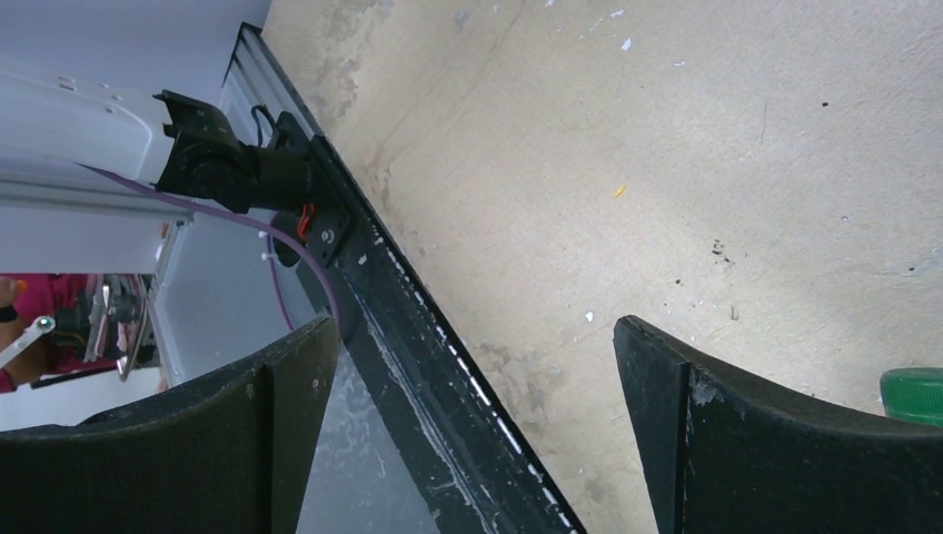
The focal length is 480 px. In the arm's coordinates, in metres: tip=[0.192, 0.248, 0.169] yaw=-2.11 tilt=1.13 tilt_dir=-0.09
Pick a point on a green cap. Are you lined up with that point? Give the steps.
Green cap: at (912, 386)
Where the gripper would land if lowered vertically: (672, 313)
Gap right in the picture ≈ 0.099 m
Gap up in the picture ≈ -0.023 m
Picture right, in the arm's axes = (cos(yaw), sin(yaw)) = (cos(-2.11), sin(-2.11)) = (-0.513, -0.858)
Picture up, in the arm's axes = (-sin(yaw), cos(yaw)) = (0.858, -0.513)
Move = gap right × picture right + gap up × picture up = 0.099 × (-0.513, -0.858) + (-0.023) × (0.858, -0.513) = (-0.071, -0.073) m
New position = tip + move = (0.192, 0.248) + (-0.071, -0.073) = (0.121, 0.175) m
Length of the move = √((-0.071)² + (-0.073)²) = 0.102 m
Lined up (within 0.02 m)? 0.102 ≥ 0.02, so no
